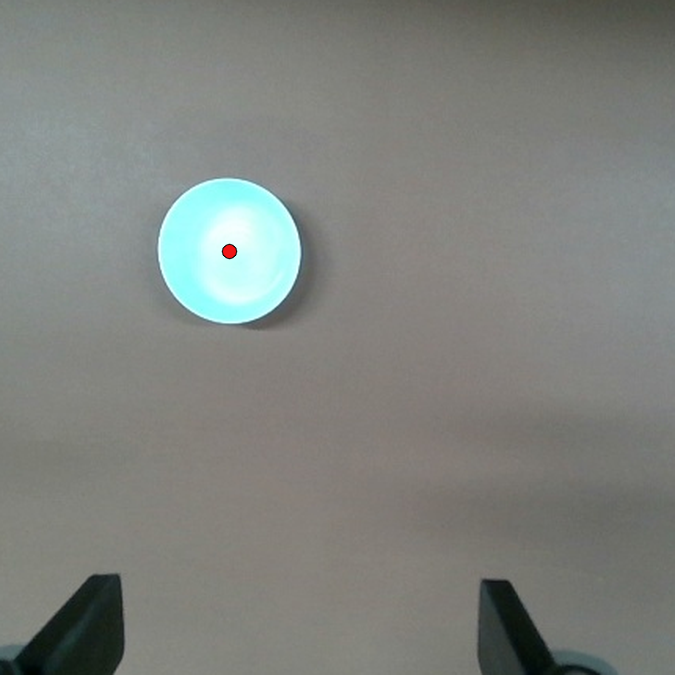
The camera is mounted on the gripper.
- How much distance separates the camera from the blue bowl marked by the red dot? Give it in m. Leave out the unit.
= 0.54
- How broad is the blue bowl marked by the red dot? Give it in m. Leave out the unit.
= 0.12
